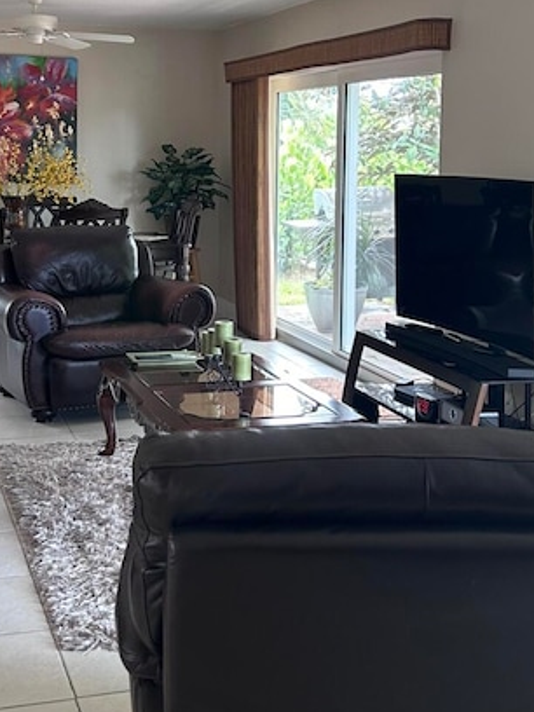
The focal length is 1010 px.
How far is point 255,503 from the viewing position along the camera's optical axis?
1582mm

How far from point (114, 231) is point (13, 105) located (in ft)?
8.22

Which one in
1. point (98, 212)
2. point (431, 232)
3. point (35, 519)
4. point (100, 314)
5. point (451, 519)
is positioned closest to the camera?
point (451, 519)

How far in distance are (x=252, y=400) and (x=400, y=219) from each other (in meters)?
1.42

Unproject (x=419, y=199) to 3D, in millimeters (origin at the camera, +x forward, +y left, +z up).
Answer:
(4691, -711, 729)

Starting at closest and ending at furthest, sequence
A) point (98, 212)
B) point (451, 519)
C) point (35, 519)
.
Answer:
point (451, 519)
point (35, 519)
point (98, 212)

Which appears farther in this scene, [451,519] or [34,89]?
[34,89]

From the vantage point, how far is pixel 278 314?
7640 millimetres

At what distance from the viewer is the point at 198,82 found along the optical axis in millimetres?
8369

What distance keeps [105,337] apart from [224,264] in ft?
11.6

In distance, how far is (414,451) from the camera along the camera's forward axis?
1629 mm

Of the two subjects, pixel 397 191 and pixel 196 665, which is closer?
pixel 196 665

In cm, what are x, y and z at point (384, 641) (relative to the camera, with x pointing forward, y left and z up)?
(168, -18, -44)

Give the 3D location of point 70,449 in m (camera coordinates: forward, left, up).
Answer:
(4.74, 0.91, -0.42)

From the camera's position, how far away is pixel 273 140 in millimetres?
7402

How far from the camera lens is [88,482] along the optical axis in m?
4.28

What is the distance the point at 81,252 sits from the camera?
5.78m

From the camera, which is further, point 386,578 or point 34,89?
point 34,89

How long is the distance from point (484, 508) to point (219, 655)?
18.8 inches

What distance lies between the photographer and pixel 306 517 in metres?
1.60

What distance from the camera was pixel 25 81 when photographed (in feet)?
25.6

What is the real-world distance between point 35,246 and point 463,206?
8.31 ft

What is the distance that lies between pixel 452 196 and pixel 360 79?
196 centimetres
